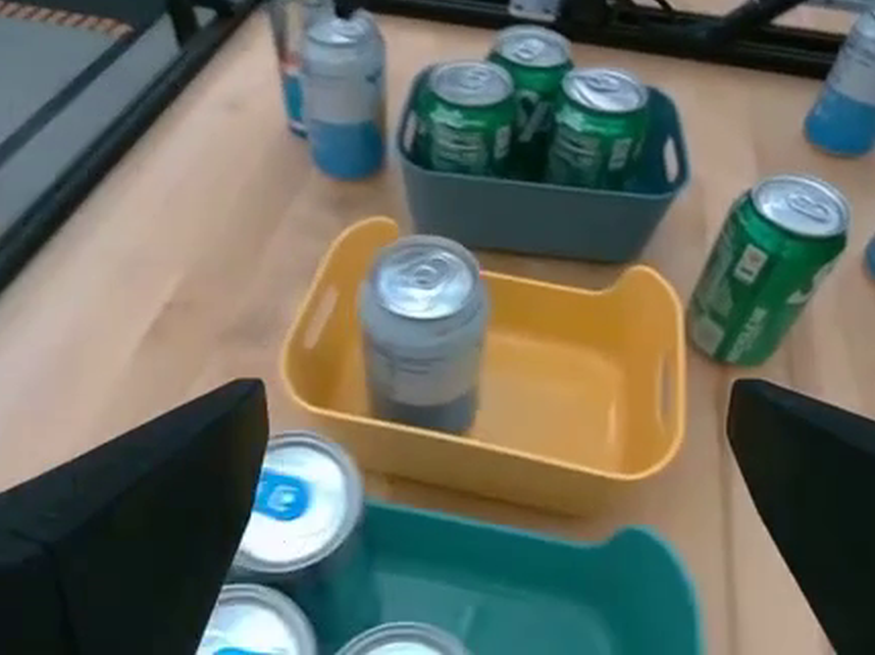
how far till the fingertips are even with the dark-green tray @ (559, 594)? The dark-green tray @ (559, 594): 167 millimetres.
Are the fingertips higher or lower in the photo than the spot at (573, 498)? In the photo, the fingertips appear higher than the spot at (573, 498).
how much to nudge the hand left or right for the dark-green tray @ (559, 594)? It comes to 44 millimetres right.
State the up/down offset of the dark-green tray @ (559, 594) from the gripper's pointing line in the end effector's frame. Estimate: 203 millimetres down.
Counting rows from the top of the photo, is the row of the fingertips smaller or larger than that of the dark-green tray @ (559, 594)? The row number is smaller for the fingertips.
